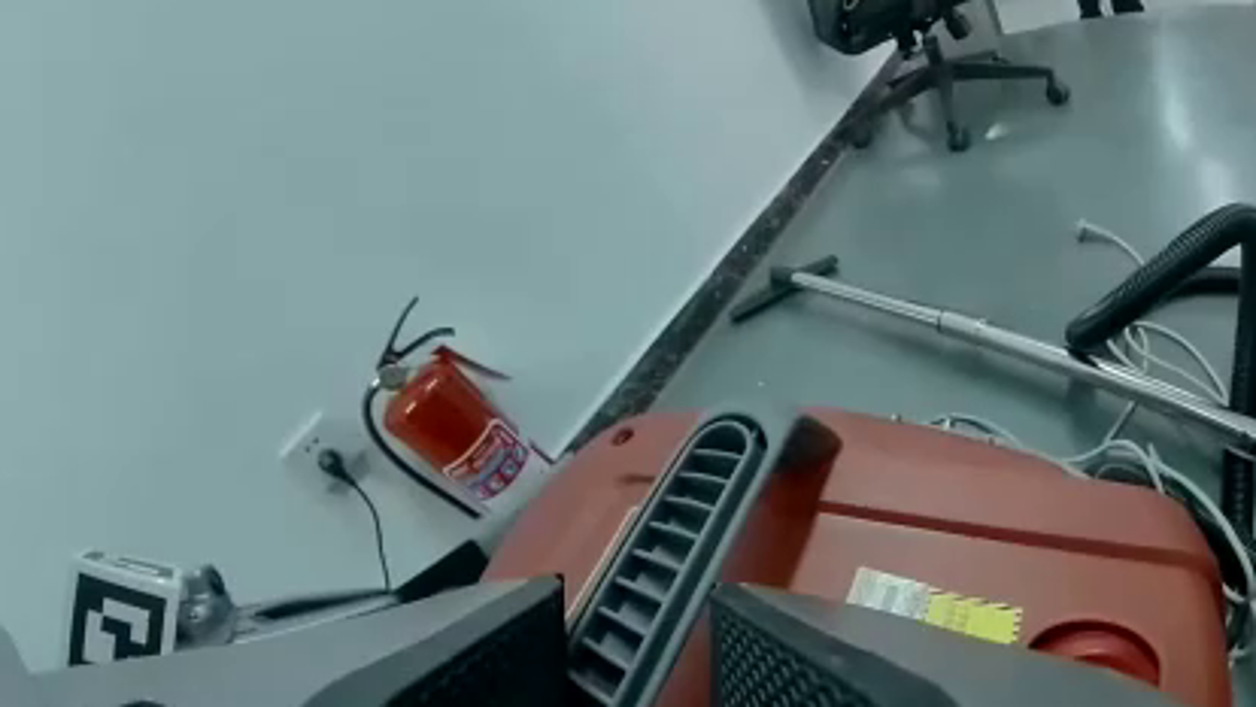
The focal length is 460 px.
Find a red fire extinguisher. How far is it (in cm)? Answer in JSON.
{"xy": [438, 414], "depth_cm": 55.3}
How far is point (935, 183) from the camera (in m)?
0.945
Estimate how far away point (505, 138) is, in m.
0.705
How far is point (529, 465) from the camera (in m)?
0.636
